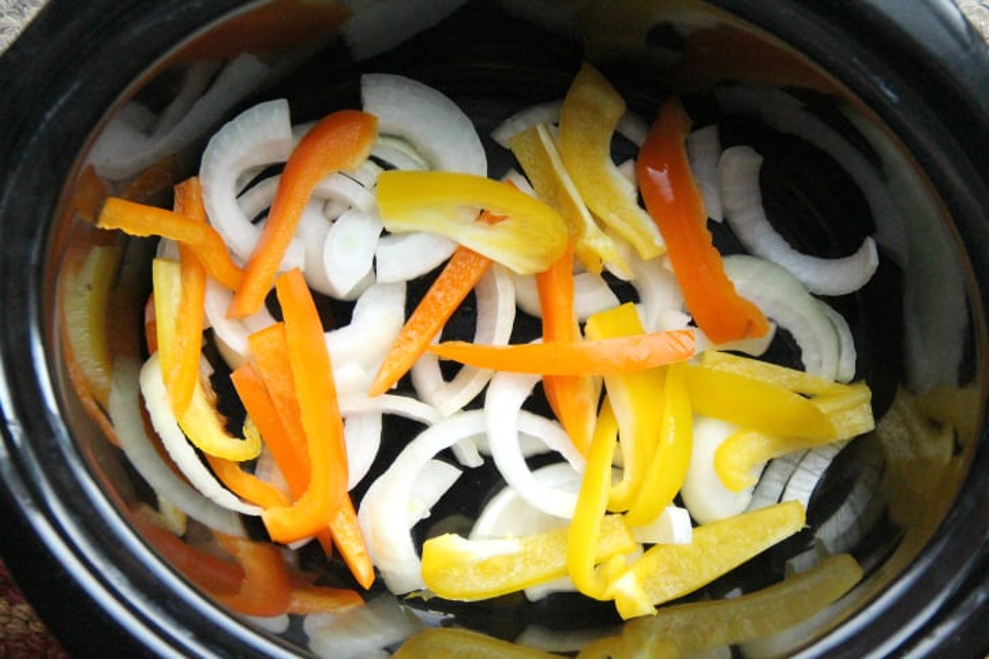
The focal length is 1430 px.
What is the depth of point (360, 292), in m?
0.462
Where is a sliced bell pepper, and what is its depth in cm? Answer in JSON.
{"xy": [313, 416], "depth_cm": 43.2}
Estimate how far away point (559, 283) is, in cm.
45.0
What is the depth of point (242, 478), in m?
0.444
